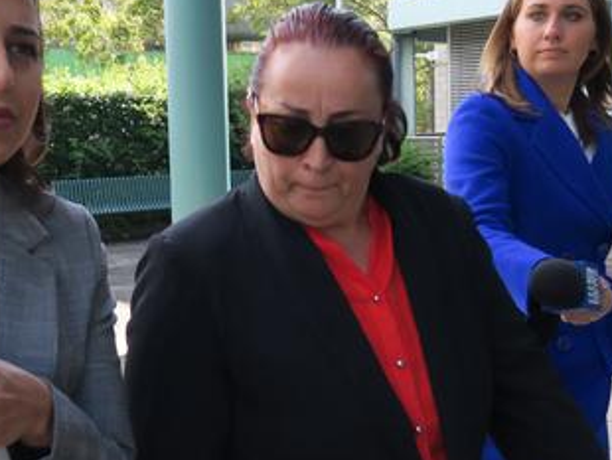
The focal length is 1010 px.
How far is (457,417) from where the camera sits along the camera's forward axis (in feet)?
5.41

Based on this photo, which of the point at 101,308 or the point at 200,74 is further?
the point at 200,74

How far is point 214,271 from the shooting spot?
1.58m

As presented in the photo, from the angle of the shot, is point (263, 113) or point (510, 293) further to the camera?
point (510, 293)

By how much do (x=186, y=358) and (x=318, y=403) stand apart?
0.71 feet

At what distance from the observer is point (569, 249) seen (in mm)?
2481

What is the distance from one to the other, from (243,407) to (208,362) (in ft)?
0.31

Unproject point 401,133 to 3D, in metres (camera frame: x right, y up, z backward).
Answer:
(0.17, 0.17, -1.80)

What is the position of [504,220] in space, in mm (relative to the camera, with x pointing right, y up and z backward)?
(457, 23, -2349)

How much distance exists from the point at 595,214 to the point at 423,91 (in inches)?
1315

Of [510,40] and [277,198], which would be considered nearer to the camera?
[277,198]

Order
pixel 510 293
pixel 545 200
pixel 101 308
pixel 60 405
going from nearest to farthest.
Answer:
pixel 60 405
pixel 101 308
pixel 510 293
pixel 545 200

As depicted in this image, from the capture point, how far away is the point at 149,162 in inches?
612

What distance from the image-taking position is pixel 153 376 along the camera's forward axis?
1537 millimetres

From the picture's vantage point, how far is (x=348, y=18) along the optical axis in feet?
5.47

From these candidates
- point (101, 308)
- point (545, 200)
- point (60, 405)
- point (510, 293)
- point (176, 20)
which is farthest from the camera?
point (176, 20)

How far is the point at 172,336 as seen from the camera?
1.54 meters

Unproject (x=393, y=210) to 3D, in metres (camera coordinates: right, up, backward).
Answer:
(0.15, 0.03, -1.79)

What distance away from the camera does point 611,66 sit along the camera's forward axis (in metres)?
2.68

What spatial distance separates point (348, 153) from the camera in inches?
63.8

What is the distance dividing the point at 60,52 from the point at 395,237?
28.9 metres

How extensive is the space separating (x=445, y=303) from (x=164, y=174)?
14043 millimetres

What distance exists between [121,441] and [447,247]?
2.14 feet
